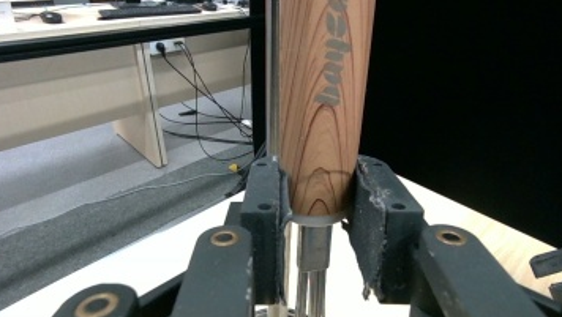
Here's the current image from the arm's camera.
Operator: Say the depth of the spot at pixel (x=447, y=142). Use centimeters. Leave out the unit.
Robot: 109.7
Operator: How far from the camera would you say the spot at pixel (x=512, y=235) is? Use centimeters. Leave out the unit.
Robot: 52.9
Operator: Determine whether the spot at pixel (x=528, y=29) is located at a distance greater than 40 centimetres from the camera.
Robot: yep
Operator: Which of these is closer to the viewer: the spot at pixel (x=340, y=14) or the spot at pixel (x=438, y=126)?
Robot: spot at pixel (x=340, y=14)
Operator: Tell me the distance between the camera and the spot at pixel (x=439, y=292). Use centimeters. Leave out the unit.
Robot: 6.0
Operator: What's the distance to the spot at pixel (x=35, y=70) from the camera position? Use centimeters. Leave out the unit.
Robot: 129.4
